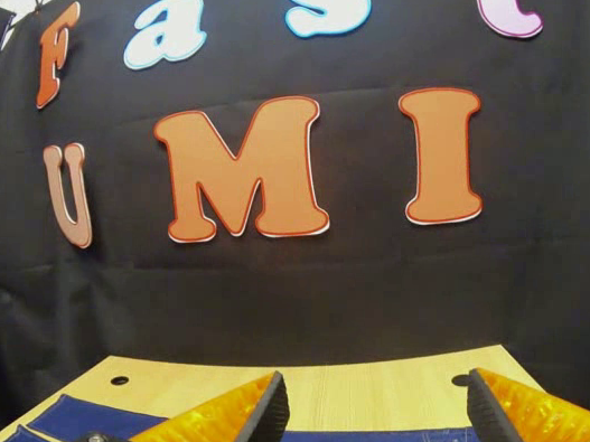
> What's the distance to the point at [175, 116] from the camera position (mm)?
704 mm
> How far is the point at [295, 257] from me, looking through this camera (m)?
0.745 m
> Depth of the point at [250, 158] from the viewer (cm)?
70.2 cm
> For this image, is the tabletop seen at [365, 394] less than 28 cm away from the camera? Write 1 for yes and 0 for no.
0
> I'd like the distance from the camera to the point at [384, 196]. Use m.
0.685 m
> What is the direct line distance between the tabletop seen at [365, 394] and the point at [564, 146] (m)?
0.747 m
